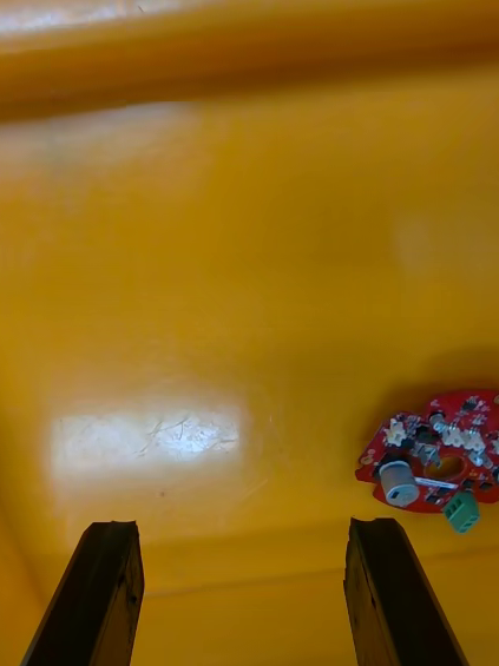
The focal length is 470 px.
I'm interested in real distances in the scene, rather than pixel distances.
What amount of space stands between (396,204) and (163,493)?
18.1 cm

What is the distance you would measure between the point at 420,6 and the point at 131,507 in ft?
0.797

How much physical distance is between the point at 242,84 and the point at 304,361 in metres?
0.118

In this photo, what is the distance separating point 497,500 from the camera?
0.253 m

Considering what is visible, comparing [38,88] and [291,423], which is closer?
[38,88]

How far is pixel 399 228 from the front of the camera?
19.0 centimetres

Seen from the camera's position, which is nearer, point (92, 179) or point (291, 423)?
point (92, 179)

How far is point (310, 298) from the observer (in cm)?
20.1

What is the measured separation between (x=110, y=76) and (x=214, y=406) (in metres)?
0.143

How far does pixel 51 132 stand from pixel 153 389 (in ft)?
0.377

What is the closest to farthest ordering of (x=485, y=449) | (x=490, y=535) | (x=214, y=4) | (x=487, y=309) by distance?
1. (x=214, y=4)
2. (x=487, y=309)
3. (x=485, y=449)
4. (x=490, y=535)

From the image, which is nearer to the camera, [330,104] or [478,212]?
[330,104]

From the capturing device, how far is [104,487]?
9.43 inches

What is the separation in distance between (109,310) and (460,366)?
0.164 meters

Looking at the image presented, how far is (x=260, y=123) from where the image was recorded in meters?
0.169

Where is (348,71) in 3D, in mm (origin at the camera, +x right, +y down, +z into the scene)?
(36, -94, 163)

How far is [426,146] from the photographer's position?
17.6cm

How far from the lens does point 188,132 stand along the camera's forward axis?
0.168 m

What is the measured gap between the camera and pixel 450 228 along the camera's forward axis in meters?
0.191

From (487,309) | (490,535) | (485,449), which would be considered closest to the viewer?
(487,309)

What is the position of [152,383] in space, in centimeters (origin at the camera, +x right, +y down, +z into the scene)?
(-4.5, 2.3, 21.4)

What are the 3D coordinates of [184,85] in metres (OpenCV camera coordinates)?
(-0.023, -0.088, 0.160)

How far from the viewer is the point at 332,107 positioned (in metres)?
0.168
